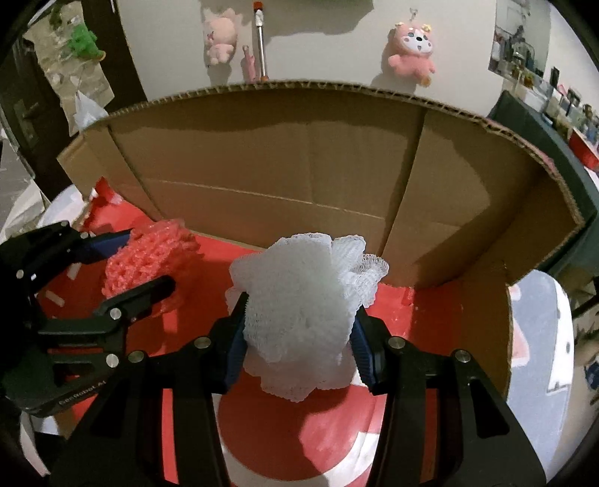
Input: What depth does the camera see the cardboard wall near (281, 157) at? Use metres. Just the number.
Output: 0.112
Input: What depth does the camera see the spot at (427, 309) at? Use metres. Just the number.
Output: 0.153
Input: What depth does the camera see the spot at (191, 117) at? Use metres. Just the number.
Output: 0.104
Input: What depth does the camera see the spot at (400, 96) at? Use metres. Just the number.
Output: 0.067
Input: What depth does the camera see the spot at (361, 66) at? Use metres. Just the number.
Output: 0.695
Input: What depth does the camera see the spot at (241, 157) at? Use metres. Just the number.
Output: 0.120
